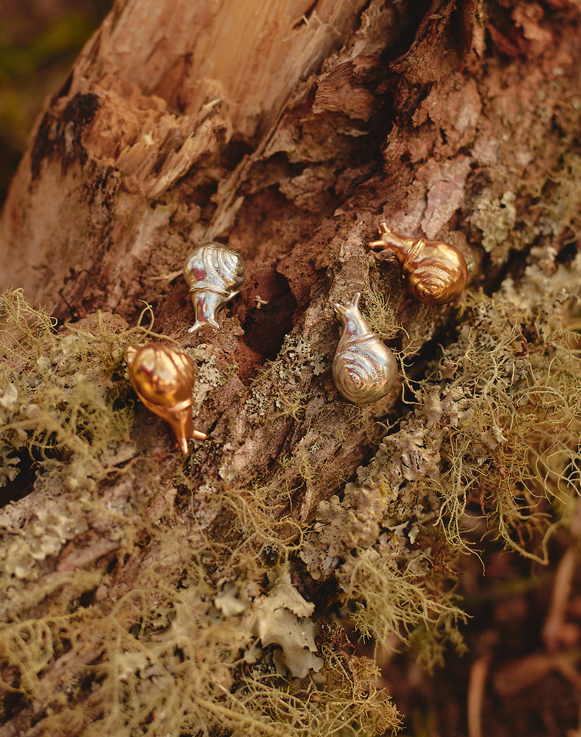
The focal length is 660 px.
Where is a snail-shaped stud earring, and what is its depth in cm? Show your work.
Position in the image: (361, 358)
Opposite edges: (353, 298), (370, 402)
Size in the image = √((370 - 353)² + (402 - 298)²) = 105 px
True size ≈ 1.2 cm
Depth = focal length × true size / size in the image = 660 × 1.2 / 105 = 7.5 cm
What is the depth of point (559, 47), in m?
0.098
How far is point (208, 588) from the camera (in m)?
0.072
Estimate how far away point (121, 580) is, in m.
0.071
